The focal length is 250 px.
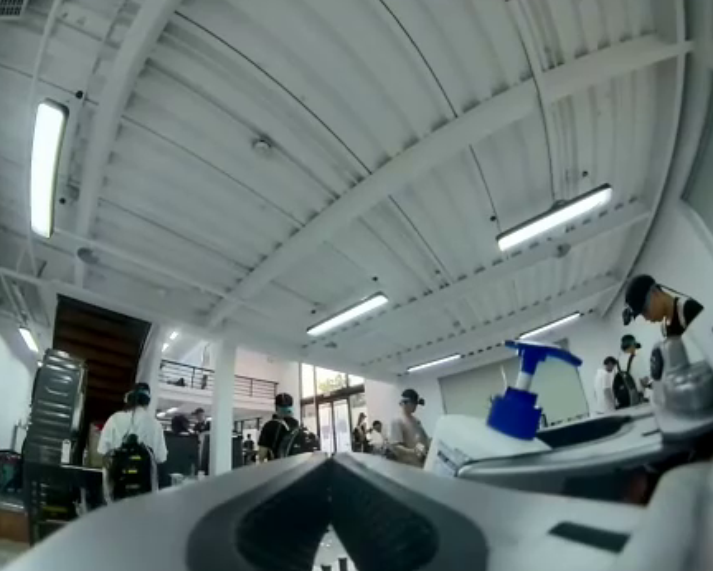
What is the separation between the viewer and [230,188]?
168.6 cm

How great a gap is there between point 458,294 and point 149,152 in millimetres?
3323

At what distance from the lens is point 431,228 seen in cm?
231.0

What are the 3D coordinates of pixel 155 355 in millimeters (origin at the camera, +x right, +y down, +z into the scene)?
(-2589, 822, 2527)

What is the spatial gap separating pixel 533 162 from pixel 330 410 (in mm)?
5053

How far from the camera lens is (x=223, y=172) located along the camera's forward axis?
5.150 feet

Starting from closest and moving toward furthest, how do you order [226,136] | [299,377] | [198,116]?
1. [198,116]
2. [226,136]
3. [299,377]

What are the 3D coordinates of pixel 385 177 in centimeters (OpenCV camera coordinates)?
(20.5, -75.7, 171.5)

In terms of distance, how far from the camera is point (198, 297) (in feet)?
8.70

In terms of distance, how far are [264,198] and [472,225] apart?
1874mm

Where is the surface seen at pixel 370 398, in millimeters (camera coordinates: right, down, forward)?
(316, 2293, 4708)

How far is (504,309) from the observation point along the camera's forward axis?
12.850ft

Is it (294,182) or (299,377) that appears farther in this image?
(299,377)

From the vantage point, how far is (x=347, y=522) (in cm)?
7.1

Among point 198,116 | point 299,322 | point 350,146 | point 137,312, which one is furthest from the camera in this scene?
point 299,322

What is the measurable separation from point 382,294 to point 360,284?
402 mm

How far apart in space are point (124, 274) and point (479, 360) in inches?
233.89

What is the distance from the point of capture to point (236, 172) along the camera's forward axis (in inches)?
62.77

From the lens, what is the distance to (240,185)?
5.525 feet

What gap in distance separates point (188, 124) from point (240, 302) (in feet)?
5.92

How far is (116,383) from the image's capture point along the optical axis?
2426 millimetres

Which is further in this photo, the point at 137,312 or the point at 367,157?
the point at 137,312

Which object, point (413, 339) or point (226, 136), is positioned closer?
point (226, 136)
